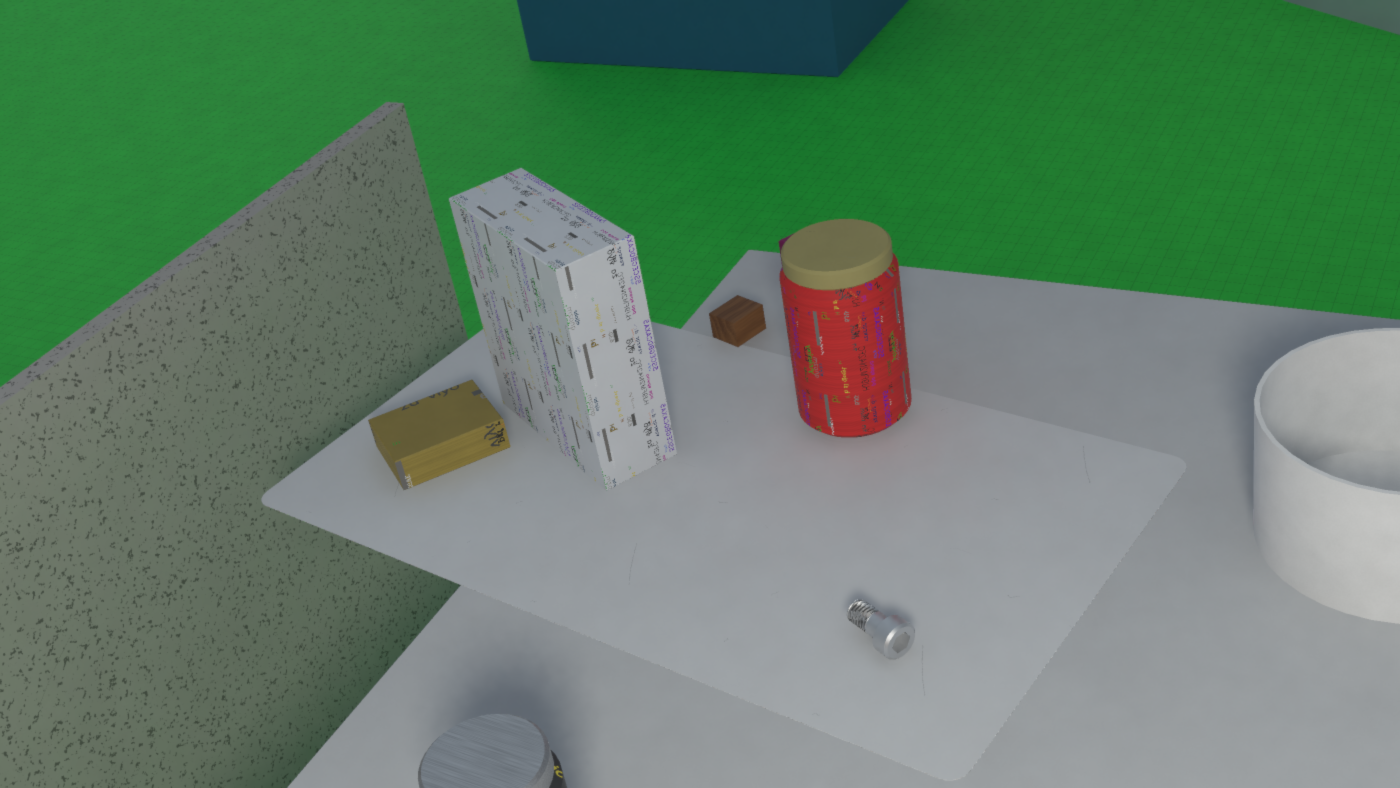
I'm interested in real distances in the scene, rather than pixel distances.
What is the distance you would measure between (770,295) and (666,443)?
22.9 centimetres

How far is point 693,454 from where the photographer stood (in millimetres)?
1180

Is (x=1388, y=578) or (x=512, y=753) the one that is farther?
(x=1388, y=578)

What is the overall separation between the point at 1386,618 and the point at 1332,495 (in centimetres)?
8.8

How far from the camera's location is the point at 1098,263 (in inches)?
115.20

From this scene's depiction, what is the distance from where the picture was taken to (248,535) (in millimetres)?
1417

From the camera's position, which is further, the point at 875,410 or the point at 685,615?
the point at 875,410

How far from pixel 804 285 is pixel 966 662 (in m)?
0.285

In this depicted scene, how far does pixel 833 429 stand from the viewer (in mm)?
1160

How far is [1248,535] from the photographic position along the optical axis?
3.341 ft

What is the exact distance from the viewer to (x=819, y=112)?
3640mm

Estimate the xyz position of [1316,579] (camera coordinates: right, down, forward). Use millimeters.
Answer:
(361, 109, 953)

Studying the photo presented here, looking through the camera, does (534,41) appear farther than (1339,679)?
Yes

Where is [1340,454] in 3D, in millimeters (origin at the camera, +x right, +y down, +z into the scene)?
(418, 40, 1063)

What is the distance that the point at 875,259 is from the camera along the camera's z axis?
109.6cm

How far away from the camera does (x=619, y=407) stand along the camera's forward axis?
113.5 cm

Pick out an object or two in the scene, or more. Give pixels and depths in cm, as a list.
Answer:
- box (566, 324): 108.3 cm
- jar (845, 327): 110.9 cm

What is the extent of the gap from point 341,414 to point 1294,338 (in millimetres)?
831
